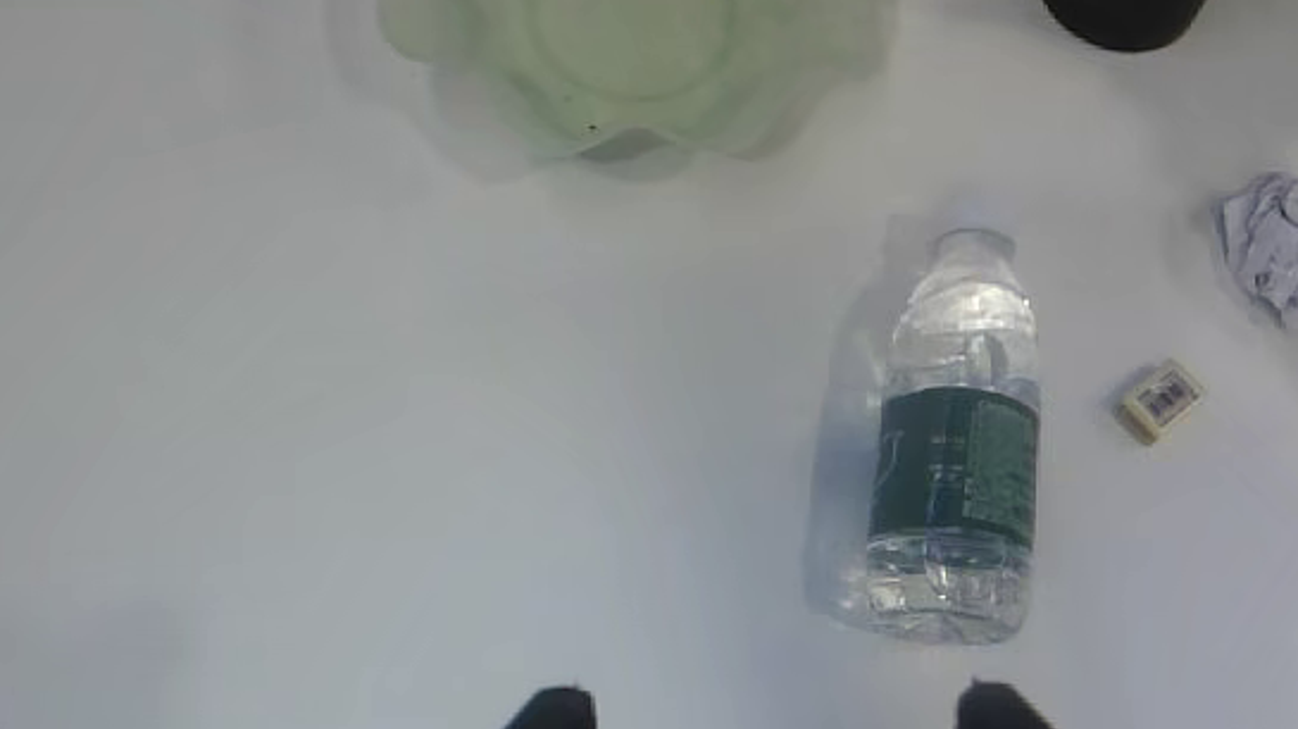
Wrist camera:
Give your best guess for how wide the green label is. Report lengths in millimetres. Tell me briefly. 55 millimetres
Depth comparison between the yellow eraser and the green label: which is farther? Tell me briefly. The yellow eraser is the more distant one.
